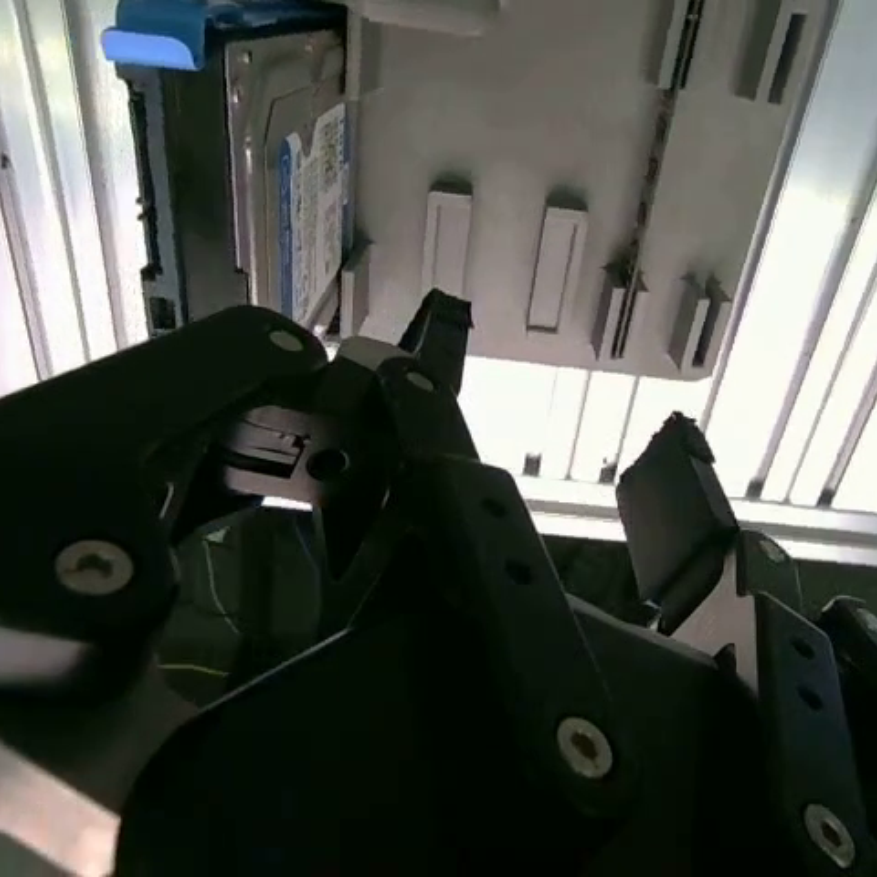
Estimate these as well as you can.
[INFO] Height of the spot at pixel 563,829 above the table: 281 millimeters
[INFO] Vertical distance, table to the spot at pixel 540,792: 280 millimeters
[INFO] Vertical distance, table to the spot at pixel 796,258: 0 millimeters
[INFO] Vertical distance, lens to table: 314 millimeters
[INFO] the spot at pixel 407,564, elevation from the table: 245 millimeters
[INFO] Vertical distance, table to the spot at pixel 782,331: 0 millimeters
